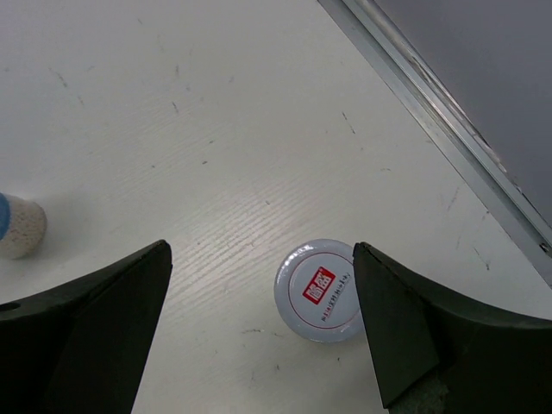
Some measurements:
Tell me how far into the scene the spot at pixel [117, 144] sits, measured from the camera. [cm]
approx. 33.8 centimetres

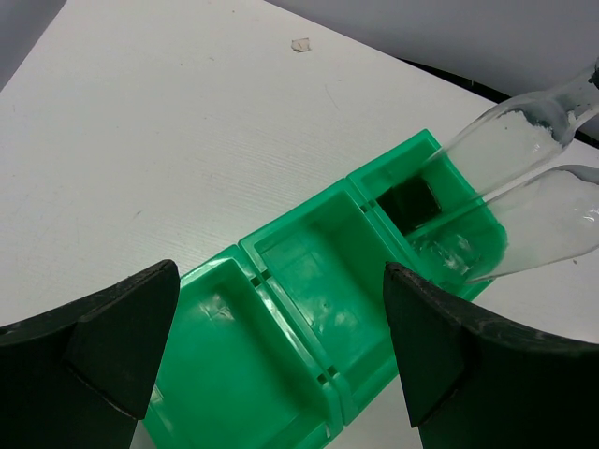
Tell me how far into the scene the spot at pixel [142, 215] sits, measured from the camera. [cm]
approx. 35.8 centimetres

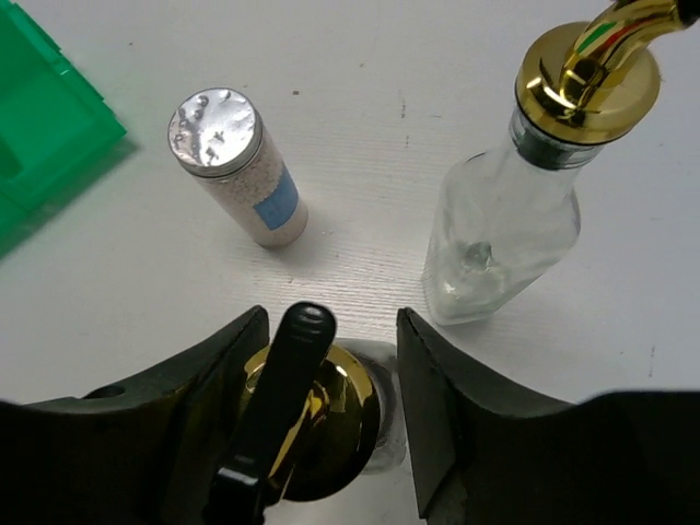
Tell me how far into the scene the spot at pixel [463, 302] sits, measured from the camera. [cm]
approx. 27.2 centimetres

